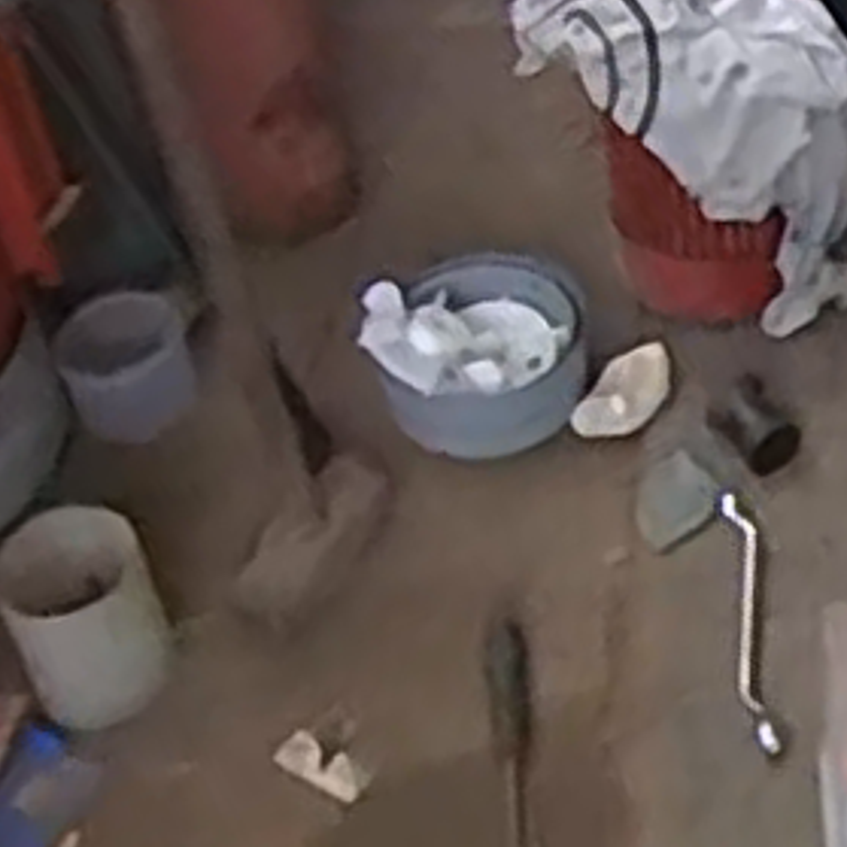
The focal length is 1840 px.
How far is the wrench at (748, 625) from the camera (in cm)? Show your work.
Edge pixels: (736, 493), (765, 760)
Physical size parallel to the image plane: about 21.1 cm
Size in the image = sqrt((765 - 736)^2 + (760 - 493)^2) = 269 px
Distance from the camera = focal length * physical size / size in the image = 1840 * 21.1 / 269 = 144.3 cm
